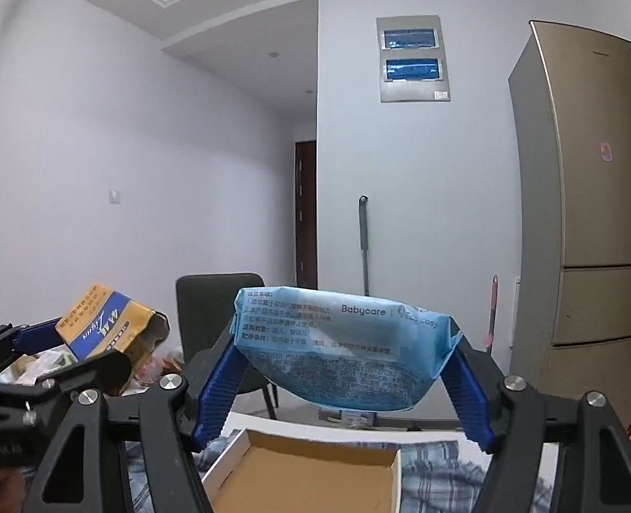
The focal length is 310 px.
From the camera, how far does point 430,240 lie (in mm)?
1301

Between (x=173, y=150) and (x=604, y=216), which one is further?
(x=173, y=150)

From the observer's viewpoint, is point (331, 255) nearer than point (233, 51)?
Yes

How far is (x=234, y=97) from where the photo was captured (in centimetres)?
277.2

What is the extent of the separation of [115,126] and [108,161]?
23.7cm

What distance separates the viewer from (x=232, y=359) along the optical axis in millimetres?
97

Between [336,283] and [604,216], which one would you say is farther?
[336,283]

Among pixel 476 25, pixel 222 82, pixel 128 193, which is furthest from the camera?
pixel 222 82

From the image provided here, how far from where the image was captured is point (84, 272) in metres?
1.44

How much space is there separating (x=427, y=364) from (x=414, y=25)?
1.67 meters

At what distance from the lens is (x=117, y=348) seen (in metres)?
0.14

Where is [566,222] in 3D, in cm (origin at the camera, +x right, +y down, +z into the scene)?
(72.7, -8.8, 67.9)

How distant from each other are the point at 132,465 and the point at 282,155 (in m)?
3.96

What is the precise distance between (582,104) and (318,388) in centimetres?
107.8

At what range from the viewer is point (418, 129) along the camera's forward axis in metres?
1.25

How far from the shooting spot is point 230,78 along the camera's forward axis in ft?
8.38

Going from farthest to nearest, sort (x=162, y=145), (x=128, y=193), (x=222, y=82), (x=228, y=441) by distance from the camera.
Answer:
(x=222, y=82), (x=162, y=145), (x=128, y=193), (x=228, y=441)

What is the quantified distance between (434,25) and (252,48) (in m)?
1.47

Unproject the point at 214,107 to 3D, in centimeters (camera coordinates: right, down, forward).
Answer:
(-95.1, -134.6, 250.2)

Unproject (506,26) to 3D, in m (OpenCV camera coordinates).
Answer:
(0.944, -1.156, 1.007)

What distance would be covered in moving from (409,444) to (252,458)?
257 mm

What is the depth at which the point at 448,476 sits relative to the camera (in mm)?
323

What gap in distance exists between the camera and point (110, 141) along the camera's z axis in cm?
153.6
